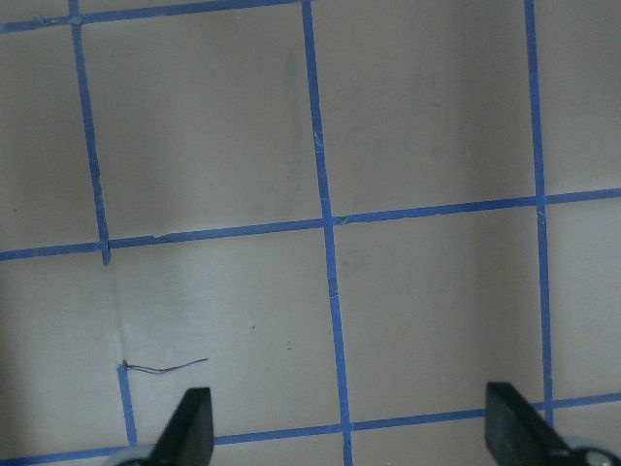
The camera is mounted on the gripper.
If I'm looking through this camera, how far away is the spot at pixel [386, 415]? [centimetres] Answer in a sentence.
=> Measured from the camera, the spot at pixel [386, 415] is 52.4 cm away.
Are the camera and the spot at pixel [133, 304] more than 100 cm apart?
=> nope
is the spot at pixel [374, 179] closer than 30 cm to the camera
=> nope
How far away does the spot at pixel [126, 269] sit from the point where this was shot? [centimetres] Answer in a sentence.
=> The camera sees the spot at pixel [126, 269] at a depth of 49.9 cm.
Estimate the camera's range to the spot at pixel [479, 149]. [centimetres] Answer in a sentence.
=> The depth of the spot at pixel [479, 149] is 49.4 cm.
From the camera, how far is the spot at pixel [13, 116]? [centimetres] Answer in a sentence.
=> The camera depth at the spot at pixel [13, 116] is 47.9 cm.
